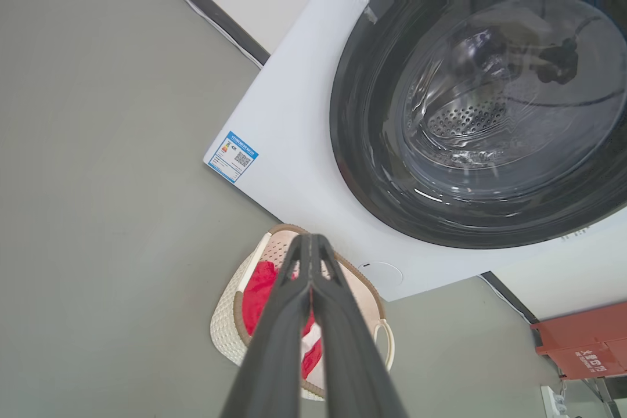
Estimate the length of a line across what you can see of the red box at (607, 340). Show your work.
Physical size ≈ 36.1 cm
Endpoints: (599, 307), (616, 376)
Apparent size = √((616 − 599)² + (376 − 307)²) = 71 px
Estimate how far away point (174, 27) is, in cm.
82.3
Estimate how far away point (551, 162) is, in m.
0.464
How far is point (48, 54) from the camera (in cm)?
53.0
